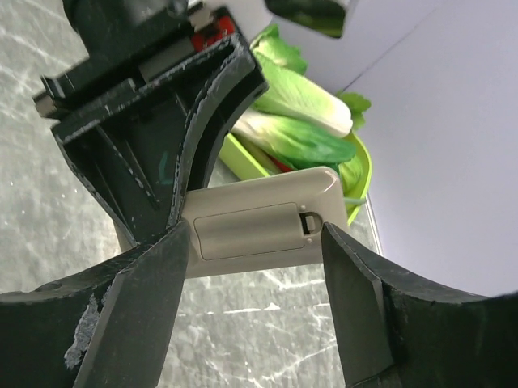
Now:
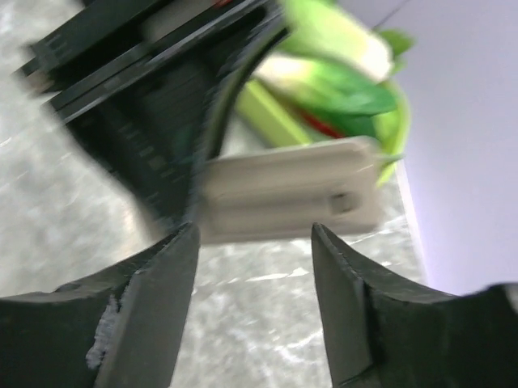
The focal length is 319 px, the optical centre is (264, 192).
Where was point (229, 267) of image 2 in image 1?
[205, 301]
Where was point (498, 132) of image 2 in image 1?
[447, 180]
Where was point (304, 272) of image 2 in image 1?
[277, 307]
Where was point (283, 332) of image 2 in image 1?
[258, 364]
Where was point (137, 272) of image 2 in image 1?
on the gripper
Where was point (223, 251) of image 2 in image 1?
[200, 285]
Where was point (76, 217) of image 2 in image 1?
[67, 249]
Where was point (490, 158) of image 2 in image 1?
[443, 203]
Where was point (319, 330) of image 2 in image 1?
[291, 363]
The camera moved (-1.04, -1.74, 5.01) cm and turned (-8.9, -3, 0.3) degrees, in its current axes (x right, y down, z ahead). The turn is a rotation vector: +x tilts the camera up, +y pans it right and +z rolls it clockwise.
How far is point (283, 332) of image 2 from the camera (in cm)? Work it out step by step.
Match in image 1: (258, 364)
Lens distortion: small
With the camera's turn undone = (258, 364) rotated by (8.9, 3, -0.3) degrees = (275, 305)
Disparity in y = 305 - 332 = -27 px
Pixels from centre = 305 - 192 = 113 px
Depth = (focal length * move down - pixels from centre * move ahead) / disparity = (319 * (-1.74) - 113 * 5.01) / (-27) = (-555.06 - 566.13) / (-27) = -1121.19 / (-27) = 41.5 cm
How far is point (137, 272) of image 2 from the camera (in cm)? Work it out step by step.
Match in image 1: it moves with the camera, so can't triangulate
Depth by eye ~ 8.8 cm
